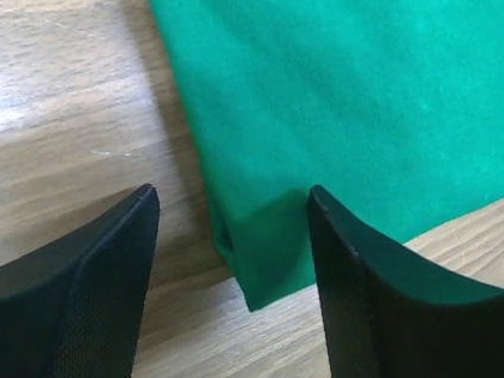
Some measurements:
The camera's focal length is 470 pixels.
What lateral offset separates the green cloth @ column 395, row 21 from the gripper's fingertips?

5.8 cm to the right

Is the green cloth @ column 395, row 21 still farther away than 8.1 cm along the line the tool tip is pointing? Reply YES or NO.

NO

